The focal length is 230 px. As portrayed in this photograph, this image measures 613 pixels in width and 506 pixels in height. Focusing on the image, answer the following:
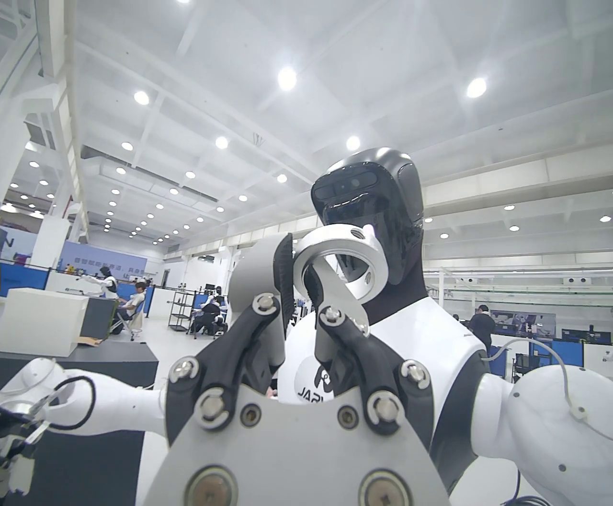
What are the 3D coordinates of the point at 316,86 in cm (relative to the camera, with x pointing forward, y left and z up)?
(356.4, -28.3, 272.1)

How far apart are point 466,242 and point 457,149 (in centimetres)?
330.4

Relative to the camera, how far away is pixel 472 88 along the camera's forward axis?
9.584 ft

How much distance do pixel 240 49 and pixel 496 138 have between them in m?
4.26

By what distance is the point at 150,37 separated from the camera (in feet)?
10.42

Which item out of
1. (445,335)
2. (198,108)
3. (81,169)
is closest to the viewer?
(445,335)

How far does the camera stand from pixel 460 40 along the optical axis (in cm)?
251.4

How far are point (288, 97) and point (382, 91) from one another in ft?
5.07

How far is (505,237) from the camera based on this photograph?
5.52m

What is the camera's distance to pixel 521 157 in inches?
141.32

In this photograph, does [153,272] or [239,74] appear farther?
[153,272]

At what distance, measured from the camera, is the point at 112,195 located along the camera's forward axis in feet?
21.65

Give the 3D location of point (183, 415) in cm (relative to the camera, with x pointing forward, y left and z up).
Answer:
(6.2, 3.3, -4.5)

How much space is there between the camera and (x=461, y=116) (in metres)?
3.40

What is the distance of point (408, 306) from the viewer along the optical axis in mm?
347

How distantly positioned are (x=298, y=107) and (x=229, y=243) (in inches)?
182.52

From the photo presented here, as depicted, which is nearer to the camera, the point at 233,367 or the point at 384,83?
the point at 233,367

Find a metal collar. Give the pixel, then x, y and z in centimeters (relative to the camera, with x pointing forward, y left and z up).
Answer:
[356,249], at (12.0, -3.0, 0.4)
